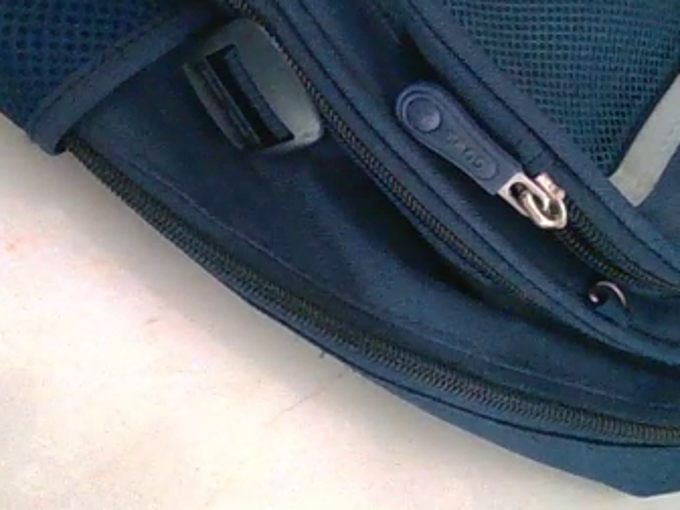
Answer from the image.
| the dark buckle at (247,94)/the spot at pixel (288,405) farther from lens | the spot at pixel (288,405) |
| relative depth the spot at pixel (541,500) wrt the spot at pixel (177,466) | 5 cm |
| the spot at pixel (286,450)/the spot at pixel (349,260) closer to camera | the spot at pixel (349,260) |
| camera range to the spot at pixel (462,13) | 17 cm |
| camera range to the spot at pixel (419,395) | 21 cm |
| Distance (the spot at pixel (286,450), the dark buckle at (247,94)) | 11 cm |
